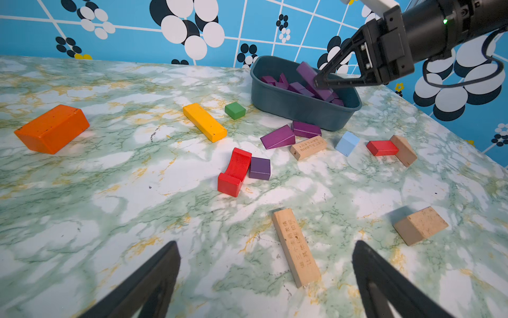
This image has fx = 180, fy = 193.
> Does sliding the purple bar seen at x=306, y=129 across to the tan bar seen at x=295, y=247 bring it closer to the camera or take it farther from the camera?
closer
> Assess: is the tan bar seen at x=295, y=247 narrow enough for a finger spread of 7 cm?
Yep.
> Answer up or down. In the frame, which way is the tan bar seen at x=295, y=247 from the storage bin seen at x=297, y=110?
down
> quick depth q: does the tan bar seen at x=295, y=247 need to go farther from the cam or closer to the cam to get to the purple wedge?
farther
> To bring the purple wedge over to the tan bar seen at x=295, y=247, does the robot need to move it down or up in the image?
down
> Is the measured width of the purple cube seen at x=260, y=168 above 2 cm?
Yep.
